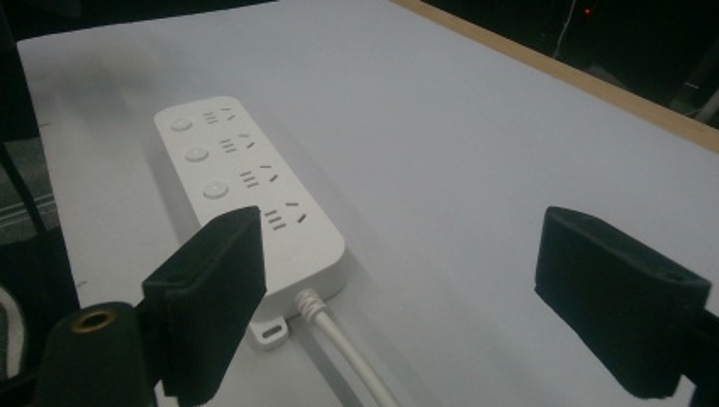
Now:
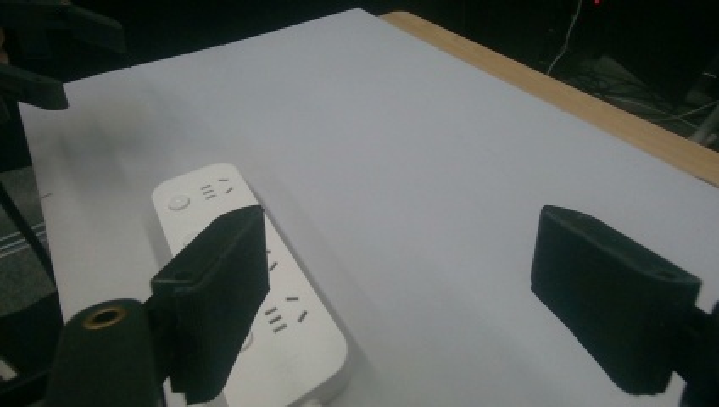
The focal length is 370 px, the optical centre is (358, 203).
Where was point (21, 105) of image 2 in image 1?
[19, 46]
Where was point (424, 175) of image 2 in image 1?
[420, 124]
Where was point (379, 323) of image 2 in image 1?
[374, 240]
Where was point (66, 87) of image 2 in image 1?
[67, 35]
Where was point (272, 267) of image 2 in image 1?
[272, 179]
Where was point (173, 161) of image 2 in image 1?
[175, 102]
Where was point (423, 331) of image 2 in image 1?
[416, 248]
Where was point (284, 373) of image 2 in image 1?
[282, 262]
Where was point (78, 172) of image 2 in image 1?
[80, 105]
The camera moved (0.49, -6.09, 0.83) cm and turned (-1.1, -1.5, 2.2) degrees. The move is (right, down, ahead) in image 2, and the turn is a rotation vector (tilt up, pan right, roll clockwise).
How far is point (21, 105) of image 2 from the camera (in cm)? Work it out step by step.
Match in image 1: (19, 46)
Lens distortion: small
Corrected for the turn = (19, 46) rotated by (1.1, 1.5, -2.2) degrees = (28, 54)
Shift in y = 54 - 105 = -51 px
Pixels from centre = 54 - 203 = -149 px
Depth = (focal length * move down - pixels from centre * move ahead) / shift = (370 * (-6.09) - (-149) * 0.83) / (-51) = (-2253.3 - (-123.67)) / (-51) = -2129.63 / (-51) = 41.8 cm
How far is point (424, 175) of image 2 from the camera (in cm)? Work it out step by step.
Match in image 1: (420, 124)
Lens distortion: small
Corrected for the turn = (420, 124) rotated by (1.1, 1.5, -2.2) degrees = (427, 114)
Shift in y = 114 - 175 = -61 px
Pixels from centre = 114 - 203 = -89 px
Depth = (focal length * move down - pixels from centre * move ahead) / shift = (370 * (-6.09) - (-89) * 0.83) / (-61) = (-2253.3 - (-73.87)) / (-61) = -2179.43 / (-61) = 35.7 cm
